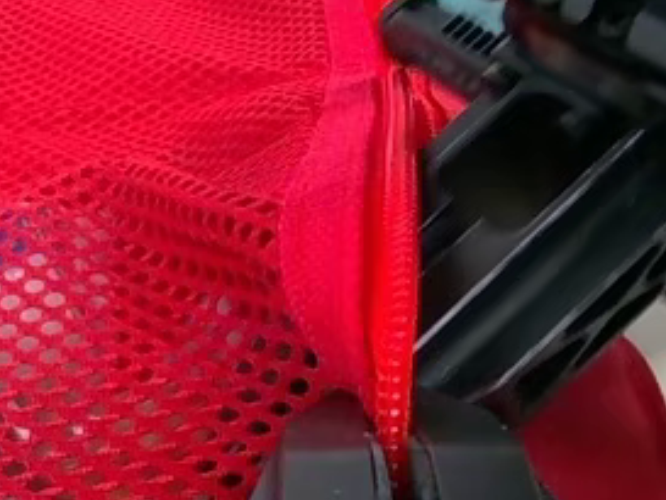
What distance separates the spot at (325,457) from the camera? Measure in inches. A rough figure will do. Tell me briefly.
The estimated depth of the spot at (325,457) from the camera is 3 in.
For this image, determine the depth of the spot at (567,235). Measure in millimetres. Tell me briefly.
From the lens, the spot at (567,235) is about 117 mm away.
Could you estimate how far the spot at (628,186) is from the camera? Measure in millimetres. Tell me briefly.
Relative to the camera, the spot at (628,186) sits at a depth of 118 mm.
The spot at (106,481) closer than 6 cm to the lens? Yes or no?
No
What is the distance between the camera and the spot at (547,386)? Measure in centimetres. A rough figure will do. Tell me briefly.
The z-distance from the camera to the spot at (547,386) is 12 cm.
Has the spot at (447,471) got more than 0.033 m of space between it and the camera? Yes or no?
Yes
